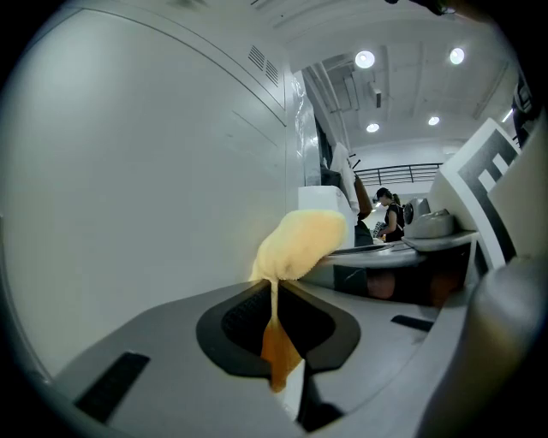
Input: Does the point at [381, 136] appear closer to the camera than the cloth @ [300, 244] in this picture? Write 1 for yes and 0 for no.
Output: 0
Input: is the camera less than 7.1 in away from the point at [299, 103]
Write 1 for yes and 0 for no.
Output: 0
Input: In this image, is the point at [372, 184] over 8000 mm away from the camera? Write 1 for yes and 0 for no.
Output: 0
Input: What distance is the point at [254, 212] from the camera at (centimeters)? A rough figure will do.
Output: Approximately 11 cm.
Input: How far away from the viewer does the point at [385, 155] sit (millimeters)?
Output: Approximately 4092 mm.
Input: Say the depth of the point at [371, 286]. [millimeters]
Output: Approximately 62 mm.
